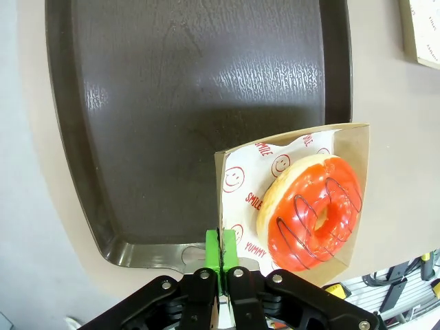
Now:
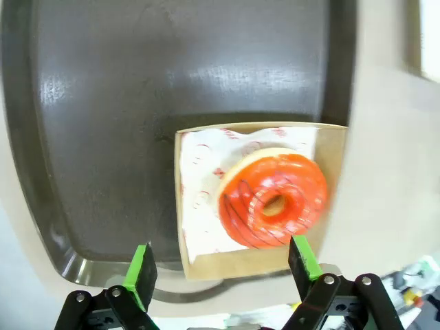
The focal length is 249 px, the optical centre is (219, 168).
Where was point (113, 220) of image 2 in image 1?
[153, 205]
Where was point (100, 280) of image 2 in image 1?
[140, 262]
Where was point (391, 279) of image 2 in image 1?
[419, 270]
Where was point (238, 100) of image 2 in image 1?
[254, 96]
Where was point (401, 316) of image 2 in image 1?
[430, 309]
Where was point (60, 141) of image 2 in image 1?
[106, 139]
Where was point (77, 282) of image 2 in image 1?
[119, 264]
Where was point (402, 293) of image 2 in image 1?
[432, 286]
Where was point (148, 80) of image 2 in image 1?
[179, 84]
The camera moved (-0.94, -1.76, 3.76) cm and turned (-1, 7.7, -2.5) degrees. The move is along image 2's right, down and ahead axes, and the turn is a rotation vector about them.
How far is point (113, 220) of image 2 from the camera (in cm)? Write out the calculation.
In image 1: (153, 205)
Lens distortion: too large to triangulate
Estimated depth: about 22.4 cm
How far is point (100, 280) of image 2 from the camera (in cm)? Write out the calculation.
In image 1: (140, 262)
Lens distortion: too large to triangulate
Estimated depth: about 23.5 cm
